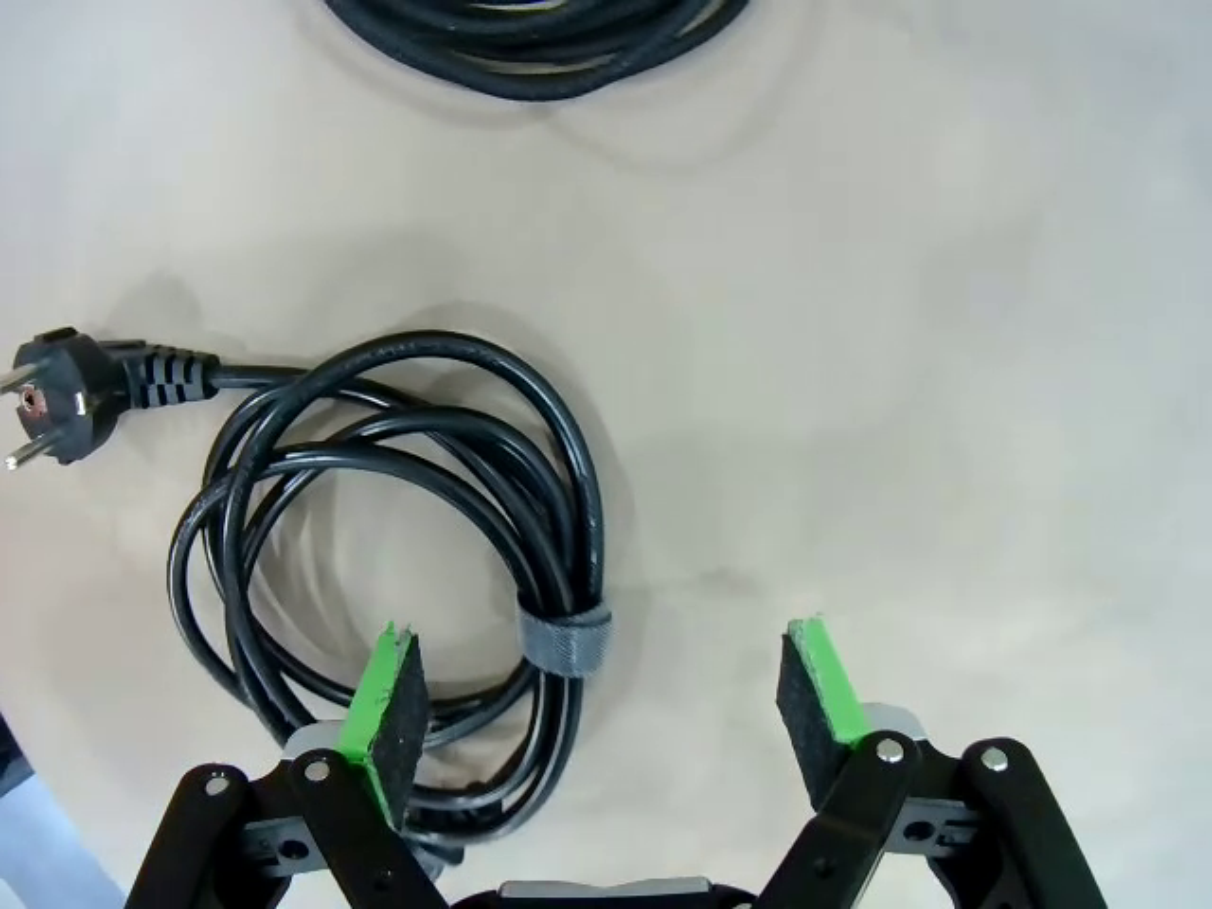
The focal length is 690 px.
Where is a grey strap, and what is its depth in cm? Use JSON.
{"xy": [570, 642], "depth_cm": 14.8}
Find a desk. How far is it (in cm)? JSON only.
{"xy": [909, 379], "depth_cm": 15.2}
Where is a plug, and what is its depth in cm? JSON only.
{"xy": [67, 389], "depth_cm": 13.4}
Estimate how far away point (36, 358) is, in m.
0.131
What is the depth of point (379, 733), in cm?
11.0
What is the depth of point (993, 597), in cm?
16.5
